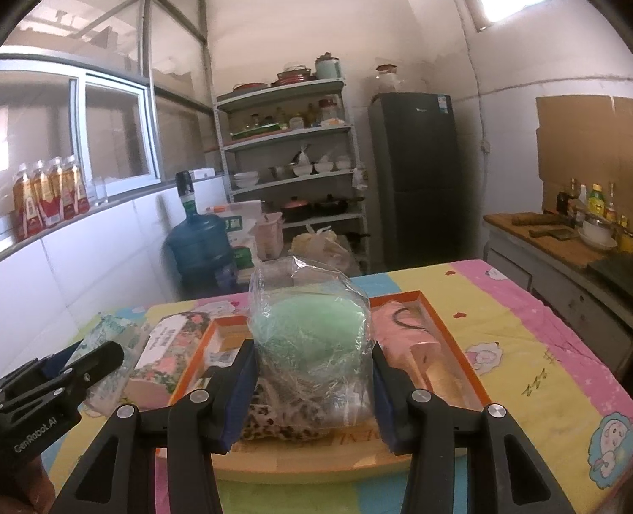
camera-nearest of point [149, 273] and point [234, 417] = point [234, 417]
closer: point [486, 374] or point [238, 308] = point [486, 374]
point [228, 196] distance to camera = 186.9 cm
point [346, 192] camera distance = 216.5 cm
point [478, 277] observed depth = 40.8 cm
